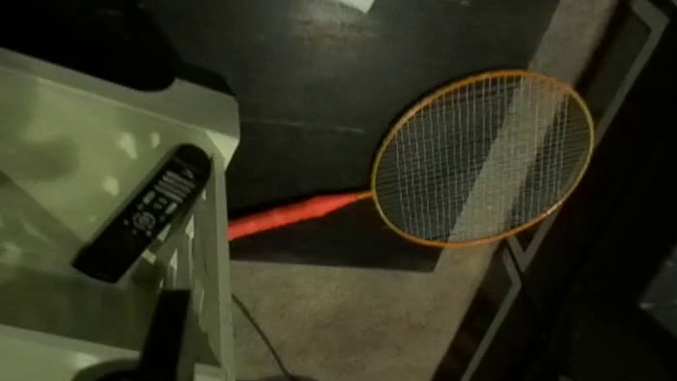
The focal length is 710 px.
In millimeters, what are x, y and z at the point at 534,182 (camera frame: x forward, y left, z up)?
(1013, -264, 9)

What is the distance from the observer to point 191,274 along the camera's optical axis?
0.75m

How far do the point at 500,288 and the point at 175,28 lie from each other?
1098 millimetres

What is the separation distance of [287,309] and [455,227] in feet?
2.48

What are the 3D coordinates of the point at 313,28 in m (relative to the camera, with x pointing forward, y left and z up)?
(0.809, 0.030, 0.181)

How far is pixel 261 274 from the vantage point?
1615 mm

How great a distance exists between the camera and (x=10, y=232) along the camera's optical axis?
823mm

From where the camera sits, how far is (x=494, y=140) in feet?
3.12

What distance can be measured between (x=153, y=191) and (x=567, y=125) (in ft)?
1.74

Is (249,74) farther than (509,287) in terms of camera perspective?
No

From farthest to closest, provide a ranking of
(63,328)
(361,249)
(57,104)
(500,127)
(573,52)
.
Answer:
(573,52)
(361,249)
(500,127)
(63,328)
(57,104)

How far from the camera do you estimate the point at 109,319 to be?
33.29 inches

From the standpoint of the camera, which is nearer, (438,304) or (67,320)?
(67,320)

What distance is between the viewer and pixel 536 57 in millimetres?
877

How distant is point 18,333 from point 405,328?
1.39m

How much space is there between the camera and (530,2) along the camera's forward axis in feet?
2.73

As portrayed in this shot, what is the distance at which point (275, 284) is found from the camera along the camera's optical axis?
1640mm

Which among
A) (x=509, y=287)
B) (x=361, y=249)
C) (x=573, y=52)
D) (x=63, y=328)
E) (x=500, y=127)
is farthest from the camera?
(x=509, y=287)

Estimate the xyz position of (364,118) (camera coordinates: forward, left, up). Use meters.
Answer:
(0.899, -0.030, 0.088)

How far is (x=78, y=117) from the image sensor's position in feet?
2.41

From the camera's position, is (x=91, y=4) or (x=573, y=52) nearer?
(x=91, y=4)

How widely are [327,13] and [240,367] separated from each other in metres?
1.25

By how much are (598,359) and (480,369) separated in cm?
164.0
